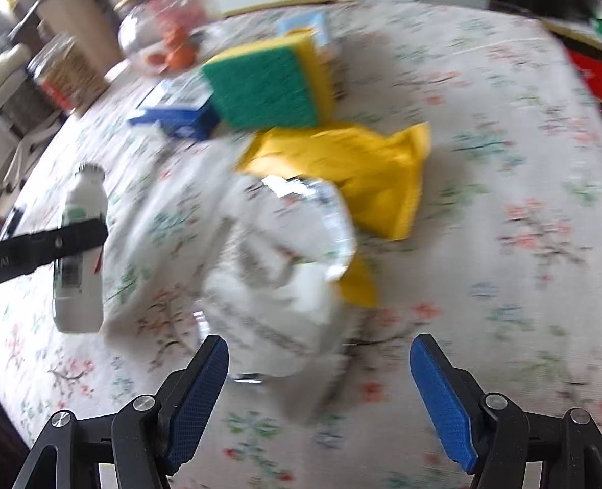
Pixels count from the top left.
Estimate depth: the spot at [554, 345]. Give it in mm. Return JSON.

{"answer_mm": 108}

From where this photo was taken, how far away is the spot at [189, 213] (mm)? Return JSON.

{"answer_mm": 208}

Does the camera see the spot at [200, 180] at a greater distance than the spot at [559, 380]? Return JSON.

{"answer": true}

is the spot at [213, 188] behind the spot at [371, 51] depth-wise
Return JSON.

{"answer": false}

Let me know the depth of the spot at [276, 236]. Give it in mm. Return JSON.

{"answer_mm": 179}

